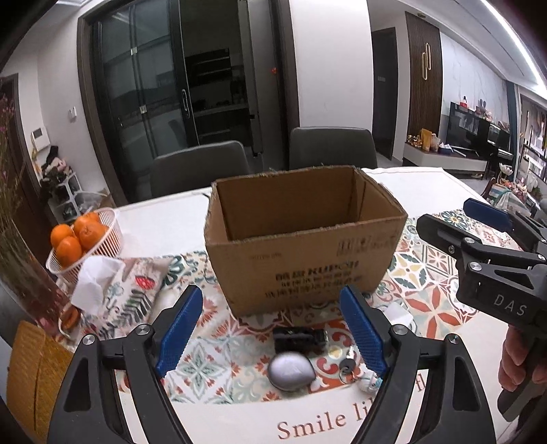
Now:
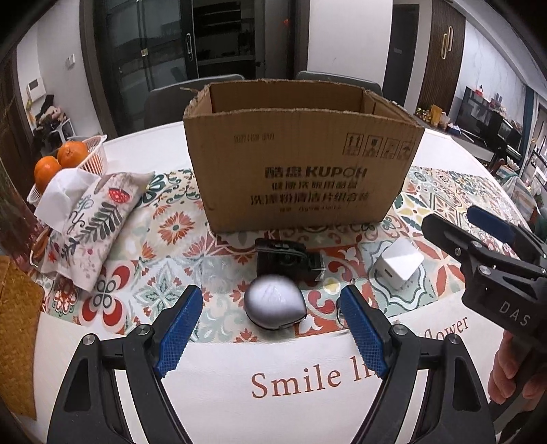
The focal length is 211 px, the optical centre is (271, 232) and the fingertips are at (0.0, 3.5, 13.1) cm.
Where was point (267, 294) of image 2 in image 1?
[284, 365]
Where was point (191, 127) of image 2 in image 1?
[213, 252]
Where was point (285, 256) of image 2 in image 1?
[297, 339]
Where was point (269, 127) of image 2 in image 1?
[276, 249]
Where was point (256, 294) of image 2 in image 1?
[276, 366]
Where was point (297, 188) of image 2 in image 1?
[302, 283]
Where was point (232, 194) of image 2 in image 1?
[250, 293]
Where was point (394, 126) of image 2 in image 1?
[380, 225]
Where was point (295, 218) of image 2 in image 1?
[302, 299]
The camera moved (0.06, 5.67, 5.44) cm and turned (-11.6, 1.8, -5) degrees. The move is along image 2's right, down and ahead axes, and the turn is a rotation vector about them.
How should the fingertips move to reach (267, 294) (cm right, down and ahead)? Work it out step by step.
Same point in image 1: (284, 365)
Lens distortion: too large to triangulate
Depth ≈ 17.9 cm
Right of the camera = (x − centre x) × depth / focal length = (267 − 271) × 17.9 / 211 = -0.3 cm
Down from the camera = (y − centre y) × depth / focal length = (294 − 232) × 17.9 / 211 = 5.3 cm
Offset = (right, down, depth) − fingertips = (-0.3, 5.3, 17.9) − (0.0, 3.5, 13.1) = (-0.3, 1.8, 4.8) cm
Between the fingers? no
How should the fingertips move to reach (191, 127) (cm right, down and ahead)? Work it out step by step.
Same point in image 1: (213, 252)
Lens distortion: too large to triangulate
Depth ≈ 14.3 cm
Right of the camera ≈ -6.3 cm
Down from the camera ≈ -8.3 cm
Offset = (right, down, depth) − fingertips = (-6.3, -8.3, 14.3) − (0.0, 3.5, 13.1) = (-6.3, -11.8, 1.2) cm
Between the fingers? no
